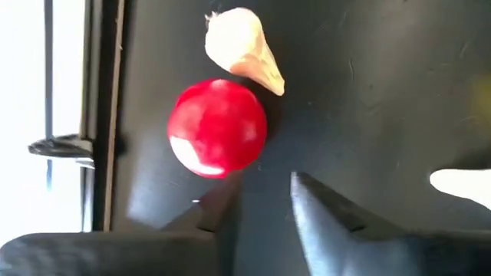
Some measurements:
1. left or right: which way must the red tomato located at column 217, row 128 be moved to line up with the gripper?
Right
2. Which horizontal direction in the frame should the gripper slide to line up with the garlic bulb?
Left
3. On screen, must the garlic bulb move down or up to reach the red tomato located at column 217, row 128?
Down
